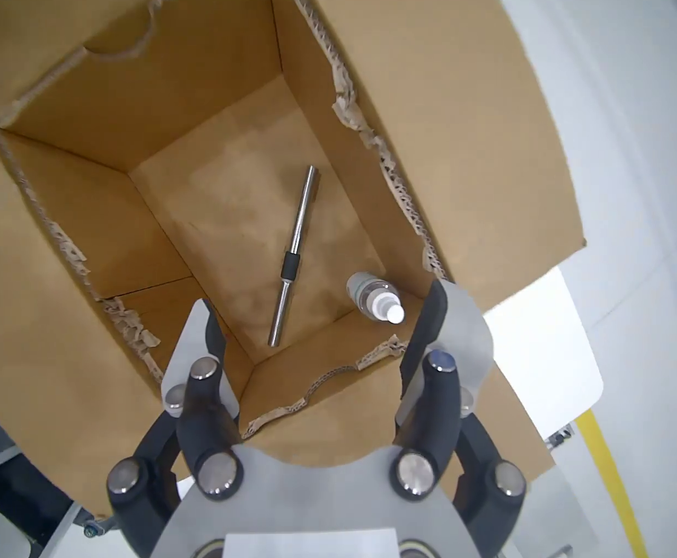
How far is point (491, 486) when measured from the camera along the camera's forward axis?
0.07m

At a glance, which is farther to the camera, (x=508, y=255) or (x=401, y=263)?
(x=401, y=263)

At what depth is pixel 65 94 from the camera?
0.558 ft

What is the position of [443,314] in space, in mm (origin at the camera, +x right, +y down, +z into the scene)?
(37, 13, 95)

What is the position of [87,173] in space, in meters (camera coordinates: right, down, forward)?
(-0.241, -0.101, 0.231)

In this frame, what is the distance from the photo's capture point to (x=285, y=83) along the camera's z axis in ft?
1.02

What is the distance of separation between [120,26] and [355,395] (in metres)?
0.31

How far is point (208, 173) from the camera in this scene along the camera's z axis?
0.31 m

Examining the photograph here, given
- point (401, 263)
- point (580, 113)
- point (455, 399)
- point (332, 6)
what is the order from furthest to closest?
1. point (580, 113)
2. point (401, 263)
3. point (332, 6)
4. point (455, 399)

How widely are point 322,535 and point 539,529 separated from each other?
6.805ft

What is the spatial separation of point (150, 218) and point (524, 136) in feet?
1.26

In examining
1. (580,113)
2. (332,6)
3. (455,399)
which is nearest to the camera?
(455,399)

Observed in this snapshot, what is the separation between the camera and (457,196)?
7.66 inches

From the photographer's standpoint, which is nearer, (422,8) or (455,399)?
(455,399)

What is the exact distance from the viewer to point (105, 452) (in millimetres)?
190

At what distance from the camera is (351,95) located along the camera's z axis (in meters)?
0.18

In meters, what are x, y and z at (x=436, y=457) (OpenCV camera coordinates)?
(0.024, 0.044, 0.064)

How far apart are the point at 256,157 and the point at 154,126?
109mm

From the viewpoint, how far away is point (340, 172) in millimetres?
313

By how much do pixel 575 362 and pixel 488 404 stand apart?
346 millimetres

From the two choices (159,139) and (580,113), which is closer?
(159,139)

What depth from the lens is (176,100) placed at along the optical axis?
9.79 inches

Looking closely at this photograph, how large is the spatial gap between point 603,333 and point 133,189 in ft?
5.79
